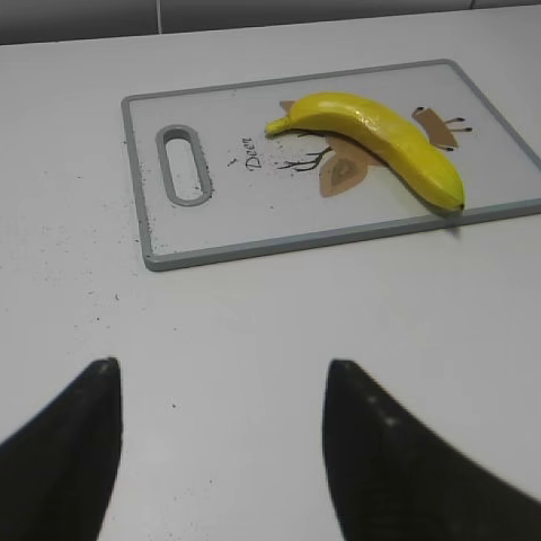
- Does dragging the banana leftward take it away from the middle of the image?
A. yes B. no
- B
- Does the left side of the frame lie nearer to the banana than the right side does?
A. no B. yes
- A
